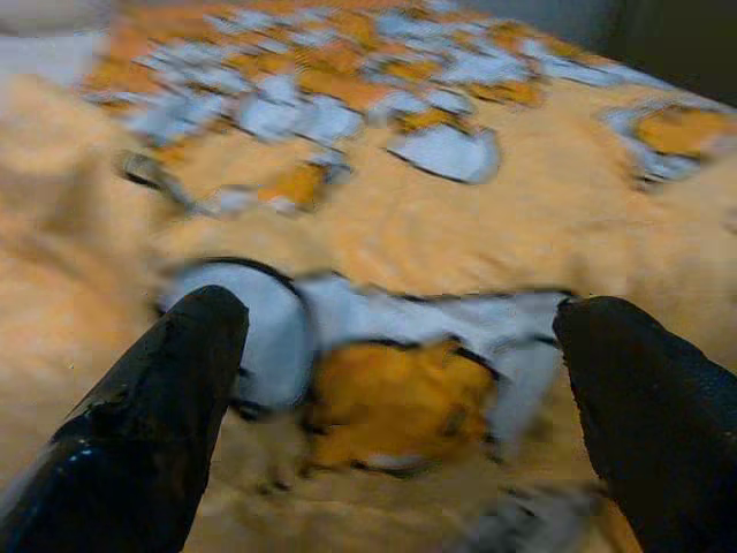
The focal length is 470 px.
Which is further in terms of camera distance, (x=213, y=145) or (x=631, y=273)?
(x=213, y=145)

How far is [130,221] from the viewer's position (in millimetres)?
281

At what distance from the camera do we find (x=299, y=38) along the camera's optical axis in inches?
37.08

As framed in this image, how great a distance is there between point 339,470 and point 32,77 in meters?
0.37

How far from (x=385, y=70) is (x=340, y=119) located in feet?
0.72

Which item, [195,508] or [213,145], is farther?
[213,145]

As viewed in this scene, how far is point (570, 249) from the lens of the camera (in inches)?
14.51

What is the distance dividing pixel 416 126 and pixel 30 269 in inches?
16.27

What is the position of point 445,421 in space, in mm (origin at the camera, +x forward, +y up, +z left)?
(318, -101, -52)

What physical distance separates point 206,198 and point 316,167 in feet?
0.35

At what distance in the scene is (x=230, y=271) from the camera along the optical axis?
27.9 centimetres

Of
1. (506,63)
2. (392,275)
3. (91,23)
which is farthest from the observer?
(91,23)

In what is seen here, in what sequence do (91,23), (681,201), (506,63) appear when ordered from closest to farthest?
(681,201) → (506,63) → (91,23)

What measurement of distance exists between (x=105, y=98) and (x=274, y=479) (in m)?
0.61

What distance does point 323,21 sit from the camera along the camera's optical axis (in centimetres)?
106.1

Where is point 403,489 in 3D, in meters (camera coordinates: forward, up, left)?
(0.353, -0.163, -0.027)

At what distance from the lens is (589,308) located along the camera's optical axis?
0.09 m

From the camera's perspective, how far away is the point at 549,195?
1.464 feet

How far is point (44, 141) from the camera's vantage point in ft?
1.04

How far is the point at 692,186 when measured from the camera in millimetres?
458

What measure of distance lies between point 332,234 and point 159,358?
311mm

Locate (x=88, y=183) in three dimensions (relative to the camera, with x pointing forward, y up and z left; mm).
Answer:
(307, 59, 184)

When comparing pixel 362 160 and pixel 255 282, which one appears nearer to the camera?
pixel 255 282
